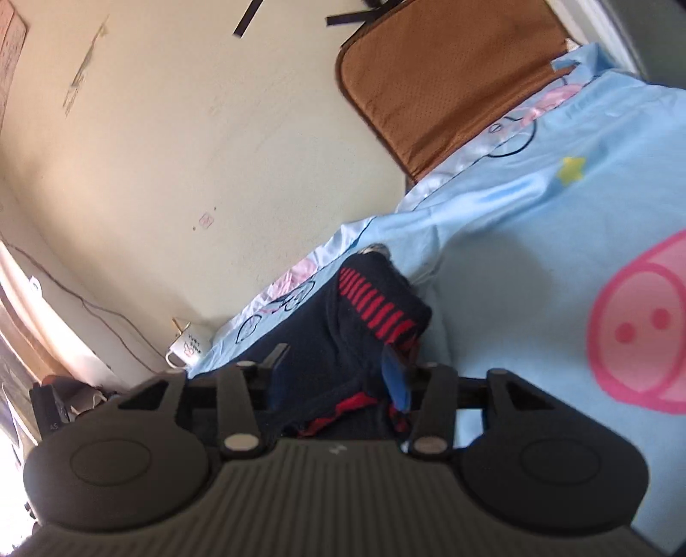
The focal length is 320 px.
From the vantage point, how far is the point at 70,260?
0.79 meters

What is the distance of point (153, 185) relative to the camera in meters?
0.62

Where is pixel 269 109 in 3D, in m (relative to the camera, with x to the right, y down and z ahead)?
(-0.113, -0.294, 0.506)

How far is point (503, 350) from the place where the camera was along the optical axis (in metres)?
0.16

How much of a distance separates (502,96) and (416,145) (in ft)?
0.58

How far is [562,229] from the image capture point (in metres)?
0.18

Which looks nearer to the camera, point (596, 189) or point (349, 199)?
point (596, 189)

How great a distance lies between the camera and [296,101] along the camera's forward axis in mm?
491

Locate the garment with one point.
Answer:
(343, 343)

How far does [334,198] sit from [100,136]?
59.6 cm

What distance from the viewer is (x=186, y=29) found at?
42.7 cm

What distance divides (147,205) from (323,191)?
42.5 cm

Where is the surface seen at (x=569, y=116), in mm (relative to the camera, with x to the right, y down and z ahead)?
(278, -188, 264)

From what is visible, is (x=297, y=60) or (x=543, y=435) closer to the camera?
(x=543, y=435)

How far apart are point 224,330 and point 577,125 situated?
0.81 m

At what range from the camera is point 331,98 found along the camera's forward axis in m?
0.48

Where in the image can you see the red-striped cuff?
(377, 306)

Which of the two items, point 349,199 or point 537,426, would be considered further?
point 349,199

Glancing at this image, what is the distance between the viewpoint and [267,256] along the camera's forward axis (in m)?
0.67
